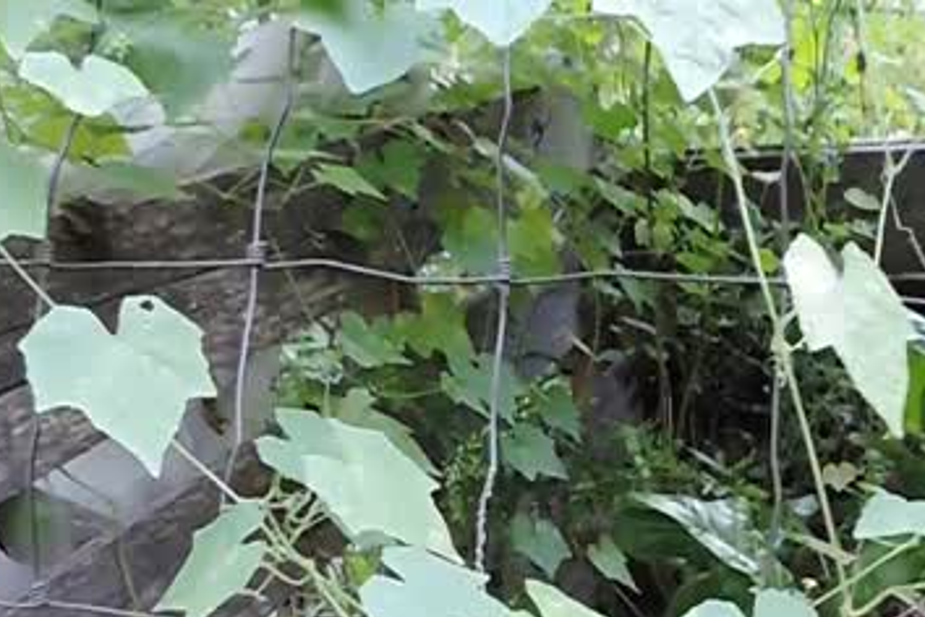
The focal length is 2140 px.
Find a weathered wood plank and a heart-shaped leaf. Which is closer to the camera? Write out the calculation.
Weathered wood plank: pixel (3, 422), depth ≈ 127.5 cm
Heart-shaped leaf: pixel (121, 372), depth ≈ 110.2 cm
Compare the depths: 110.2 < 127.5
Answer: heart-shaped leaf
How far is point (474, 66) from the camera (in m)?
1.62
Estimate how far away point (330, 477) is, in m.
1.12
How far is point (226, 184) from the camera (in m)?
1.43
